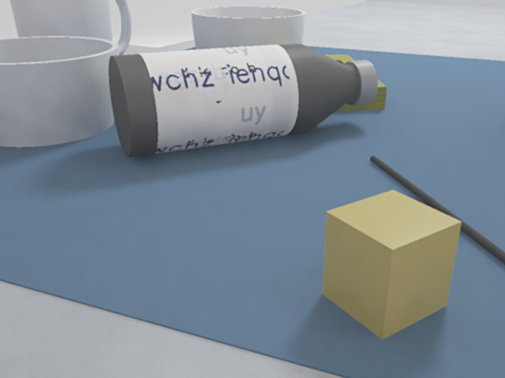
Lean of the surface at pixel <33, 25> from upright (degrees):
2
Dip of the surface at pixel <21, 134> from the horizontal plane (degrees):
76
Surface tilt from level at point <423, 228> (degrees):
0
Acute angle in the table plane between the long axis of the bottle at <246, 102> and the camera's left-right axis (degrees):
23
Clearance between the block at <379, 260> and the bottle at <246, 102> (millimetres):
140
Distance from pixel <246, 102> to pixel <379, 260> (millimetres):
173
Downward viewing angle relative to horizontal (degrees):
24
